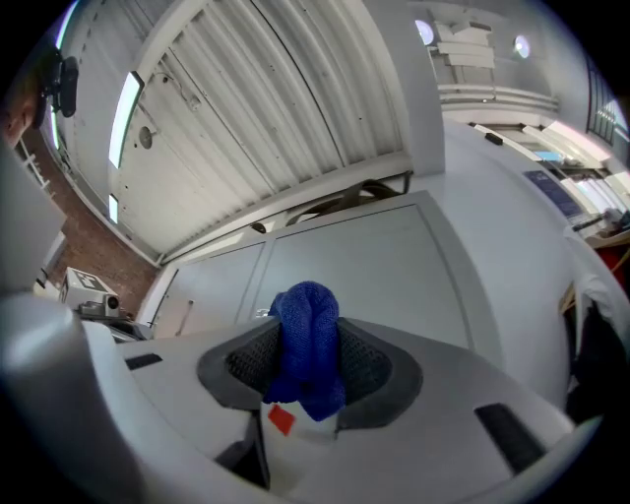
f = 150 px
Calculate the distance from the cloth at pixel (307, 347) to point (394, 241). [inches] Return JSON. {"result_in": 6.3}
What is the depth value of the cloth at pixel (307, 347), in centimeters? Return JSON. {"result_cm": 8.1}
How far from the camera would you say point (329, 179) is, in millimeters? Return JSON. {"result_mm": 1143}
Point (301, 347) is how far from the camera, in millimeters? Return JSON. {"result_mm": 80}
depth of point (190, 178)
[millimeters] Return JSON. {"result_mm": 1336}
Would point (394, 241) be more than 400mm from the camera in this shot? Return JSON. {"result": false}
